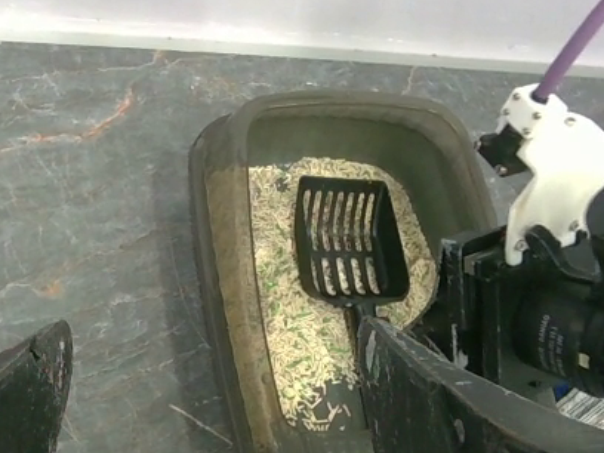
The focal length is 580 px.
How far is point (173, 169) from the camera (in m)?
0.547
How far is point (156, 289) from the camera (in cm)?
49.1
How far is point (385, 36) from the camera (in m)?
0.683
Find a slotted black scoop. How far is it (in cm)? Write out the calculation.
Pixel: (350, 252)
Edges: (352, 179), (352, 307)
Size in pixels = 307 - 179 = 128 px
Real size: about 11.6 cm
Depth = focal length * real size / size in pixels = 580 * 11.6 / 128 = 52.6 cm
